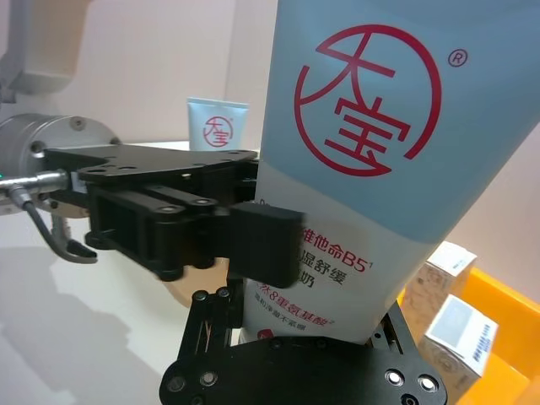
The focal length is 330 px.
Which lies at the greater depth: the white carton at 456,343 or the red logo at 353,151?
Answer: That would be the white carton.
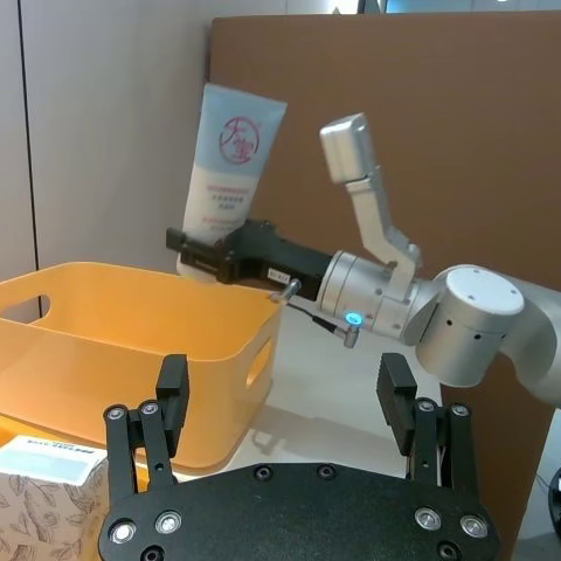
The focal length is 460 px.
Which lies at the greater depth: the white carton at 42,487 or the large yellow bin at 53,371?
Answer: That would be the large yellow bin.
